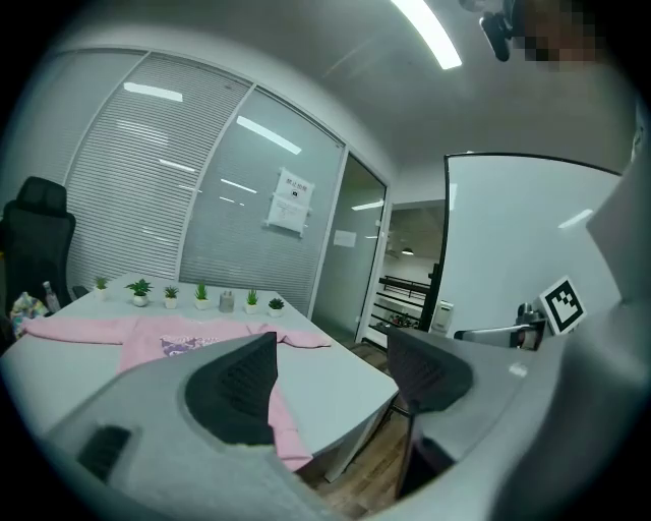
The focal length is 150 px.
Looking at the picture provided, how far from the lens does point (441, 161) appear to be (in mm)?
1729

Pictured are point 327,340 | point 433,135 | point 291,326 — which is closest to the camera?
point 327,340

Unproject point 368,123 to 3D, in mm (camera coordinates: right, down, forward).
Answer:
(538, -1878, 1718)

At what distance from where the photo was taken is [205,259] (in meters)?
0.855

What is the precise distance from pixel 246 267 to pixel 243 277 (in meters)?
0.079

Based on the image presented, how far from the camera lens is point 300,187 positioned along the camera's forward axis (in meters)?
1.224

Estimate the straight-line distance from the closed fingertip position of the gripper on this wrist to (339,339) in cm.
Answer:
209.8

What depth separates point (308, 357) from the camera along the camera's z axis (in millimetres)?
433

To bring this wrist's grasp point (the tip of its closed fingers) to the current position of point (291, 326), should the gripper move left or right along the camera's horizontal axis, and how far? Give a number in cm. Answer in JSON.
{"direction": "left", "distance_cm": 17.8}

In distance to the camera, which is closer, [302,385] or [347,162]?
[302,385]

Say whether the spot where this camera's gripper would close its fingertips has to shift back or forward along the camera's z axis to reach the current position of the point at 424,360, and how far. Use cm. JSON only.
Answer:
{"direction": "back", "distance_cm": 5.4}

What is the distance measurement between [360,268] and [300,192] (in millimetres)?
1231

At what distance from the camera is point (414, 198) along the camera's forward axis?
196.8 cm

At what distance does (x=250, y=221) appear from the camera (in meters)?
1.023

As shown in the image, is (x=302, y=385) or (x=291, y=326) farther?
(x=291, y=326)

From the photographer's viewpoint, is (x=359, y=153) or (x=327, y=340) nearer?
(x=327, y=340)

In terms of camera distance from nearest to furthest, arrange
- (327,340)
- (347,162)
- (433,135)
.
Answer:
(327,340), (347,162), (433,135)

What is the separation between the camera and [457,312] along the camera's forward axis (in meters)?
0.498

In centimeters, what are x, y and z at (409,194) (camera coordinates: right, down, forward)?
(117.2, -92.6, 204.1)

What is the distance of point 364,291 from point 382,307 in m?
0.405

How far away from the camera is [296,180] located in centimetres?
119.3

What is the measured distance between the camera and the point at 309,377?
346 millimetres

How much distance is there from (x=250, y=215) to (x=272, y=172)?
14.99 inches

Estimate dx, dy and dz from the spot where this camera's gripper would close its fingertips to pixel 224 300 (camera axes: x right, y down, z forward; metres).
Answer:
(-0.465, 0.135, 0.462)

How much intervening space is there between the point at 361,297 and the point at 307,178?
5.370 feet

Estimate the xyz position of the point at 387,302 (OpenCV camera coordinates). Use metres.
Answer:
(0.905, 0.731, 2.316)

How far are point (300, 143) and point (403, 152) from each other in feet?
6.791
